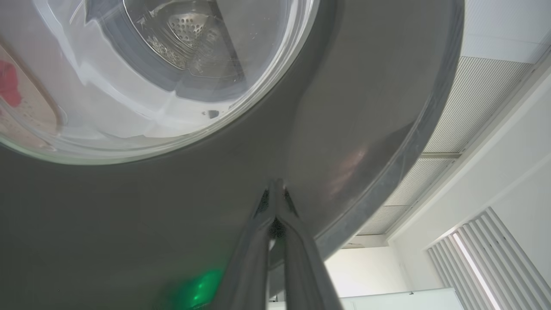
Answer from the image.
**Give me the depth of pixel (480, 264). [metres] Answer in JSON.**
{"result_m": 1.610}

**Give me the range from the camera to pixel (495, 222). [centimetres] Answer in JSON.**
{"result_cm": 156.1}

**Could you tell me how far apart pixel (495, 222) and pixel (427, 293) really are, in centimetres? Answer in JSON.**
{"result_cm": 87.1}

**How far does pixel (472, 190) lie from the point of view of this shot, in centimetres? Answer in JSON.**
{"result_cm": 172.2}

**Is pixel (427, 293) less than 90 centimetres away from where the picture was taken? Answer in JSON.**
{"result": false}

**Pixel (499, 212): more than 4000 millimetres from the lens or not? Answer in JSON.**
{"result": false}

